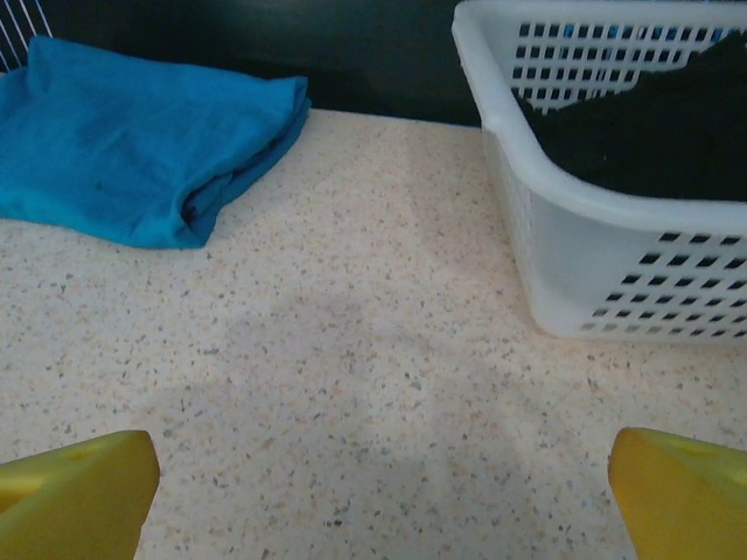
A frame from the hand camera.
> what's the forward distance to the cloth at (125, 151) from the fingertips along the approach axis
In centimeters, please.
24.7
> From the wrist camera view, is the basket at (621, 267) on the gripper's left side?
no
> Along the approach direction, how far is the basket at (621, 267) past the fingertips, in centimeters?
8.7
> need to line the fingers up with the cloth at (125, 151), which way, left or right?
left
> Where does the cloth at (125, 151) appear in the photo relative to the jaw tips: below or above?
above
